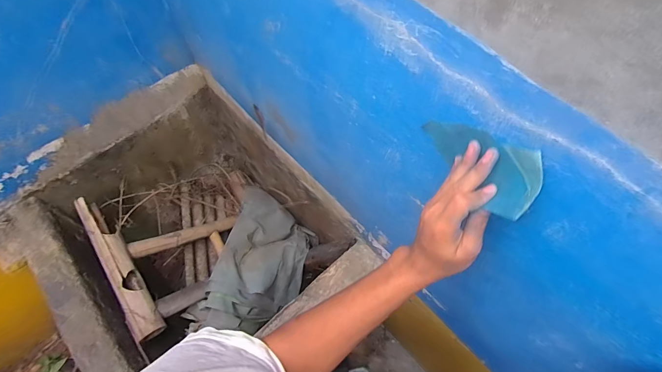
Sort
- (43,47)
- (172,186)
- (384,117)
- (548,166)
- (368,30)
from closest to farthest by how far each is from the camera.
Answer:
(548,166) → (368,30) → (384,117) → (43,47) → (172,186)

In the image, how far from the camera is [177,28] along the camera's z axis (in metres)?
0.956

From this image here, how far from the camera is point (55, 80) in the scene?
0.847 meters

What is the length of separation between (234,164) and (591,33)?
4.953 feet

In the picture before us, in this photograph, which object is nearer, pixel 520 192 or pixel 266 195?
pixel 520 192

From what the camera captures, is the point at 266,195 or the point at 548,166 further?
the point at 266,195

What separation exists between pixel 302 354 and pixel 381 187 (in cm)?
30.0

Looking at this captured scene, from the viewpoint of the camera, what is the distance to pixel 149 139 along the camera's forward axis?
1142mm

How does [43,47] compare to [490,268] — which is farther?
[43,47]

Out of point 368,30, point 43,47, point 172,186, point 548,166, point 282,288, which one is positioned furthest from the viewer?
point 172,186

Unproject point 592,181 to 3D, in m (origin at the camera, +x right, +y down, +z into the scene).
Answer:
(0.206, -0.003, 0.275)

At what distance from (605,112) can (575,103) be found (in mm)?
19

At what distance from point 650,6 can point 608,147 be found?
3.85 inches

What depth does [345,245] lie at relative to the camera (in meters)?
0.971

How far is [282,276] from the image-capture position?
3.879 ft

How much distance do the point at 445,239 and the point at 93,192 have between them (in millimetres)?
1139

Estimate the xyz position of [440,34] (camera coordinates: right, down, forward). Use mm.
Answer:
(94, -130, 299)

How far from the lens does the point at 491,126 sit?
319 mm

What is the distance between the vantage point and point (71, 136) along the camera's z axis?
96.1cm

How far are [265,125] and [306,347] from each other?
66.9 centimetres

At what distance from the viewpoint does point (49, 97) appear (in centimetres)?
86.2

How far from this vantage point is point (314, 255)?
1.190 m

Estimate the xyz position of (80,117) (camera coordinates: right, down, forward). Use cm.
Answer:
(-68.0, -18.6, 94.6)
